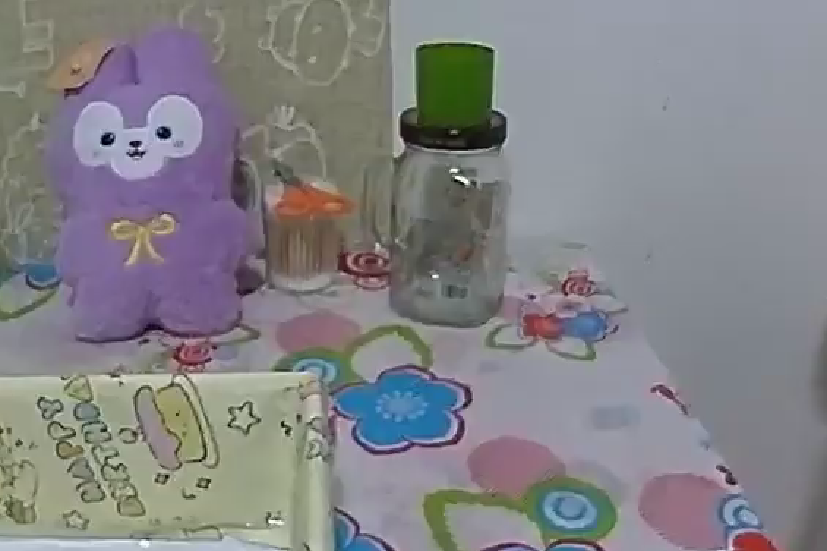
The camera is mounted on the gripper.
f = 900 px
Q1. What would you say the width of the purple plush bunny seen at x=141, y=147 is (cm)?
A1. Looks like 12.3 cm.

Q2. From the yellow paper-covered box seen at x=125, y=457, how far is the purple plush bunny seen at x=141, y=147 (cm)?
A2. 27.1 cm or so.

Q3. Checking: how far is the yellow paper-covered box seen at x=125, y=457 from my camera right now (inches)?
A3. 15.5 in from the camera.

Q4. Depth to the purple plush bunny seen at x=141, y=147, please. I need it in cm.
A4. About 59.9 cm from the camera.

